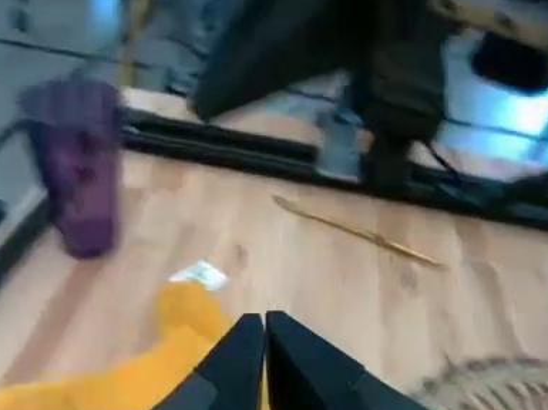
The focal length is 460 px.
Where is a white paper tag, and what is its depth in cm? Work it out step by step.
Location: (199, 272)
Edge pixels: (182, 269), (226, 280)
Apparent size = sqrt((226 - 182)**2 + (280 - 269)**2) = 45 px
Physical size ~ 4.6 cm
Depth = focal length * physical size / apparent size = 460 * 4.6 / 45 = 47.0 cm
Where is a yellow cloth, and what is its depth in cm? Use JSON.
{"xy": [104, 399], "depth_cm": 35.3}
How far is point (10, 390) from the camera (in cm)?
35.2
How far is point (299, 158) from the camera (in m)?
0.61
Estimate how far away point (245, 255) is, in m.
0.49
